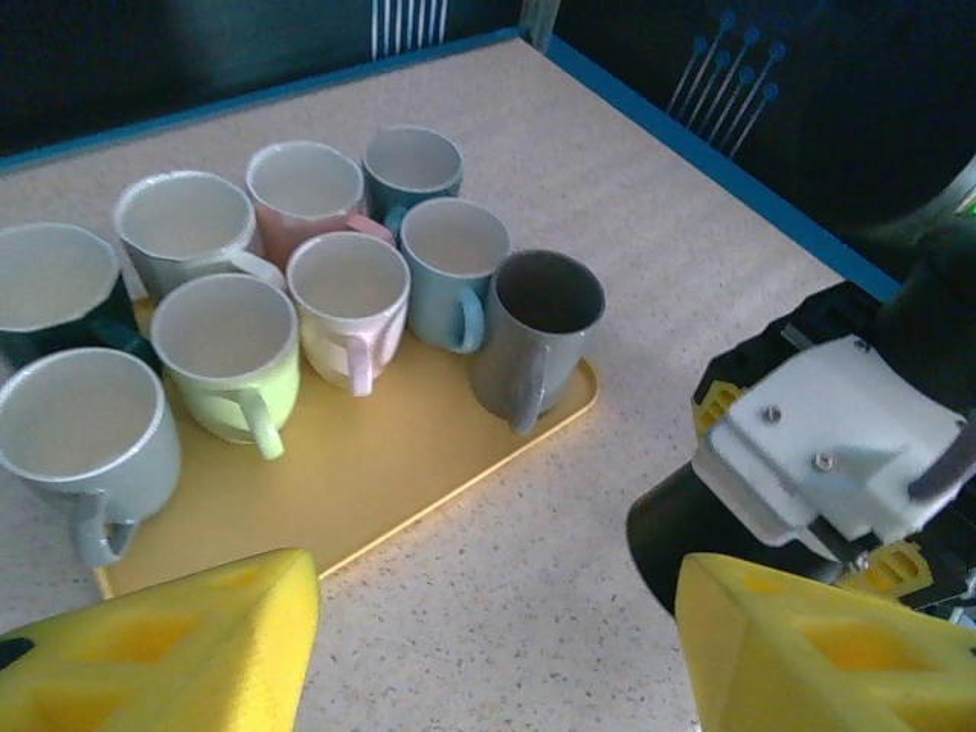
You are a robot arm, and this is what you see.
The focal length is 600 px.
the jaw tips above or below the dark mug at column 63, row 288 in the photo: below
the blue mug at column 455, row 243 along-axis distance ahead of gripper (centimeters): 38.5
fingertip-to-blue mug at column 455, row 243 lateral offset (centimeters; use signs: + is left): 3.4
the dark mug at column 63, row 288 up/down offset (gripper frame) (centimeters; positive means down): 4.7
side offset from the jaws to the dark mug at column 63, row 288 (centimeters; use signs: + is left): 26.1
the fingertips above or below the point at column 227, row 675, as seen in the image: above
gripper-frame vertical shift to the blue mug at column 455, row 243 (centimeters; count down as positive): 5.2
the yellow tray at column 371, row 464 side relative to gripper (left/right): left
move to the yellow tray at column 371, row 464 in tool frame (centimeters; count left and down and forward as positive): (9.1, 18.7, 28.2)
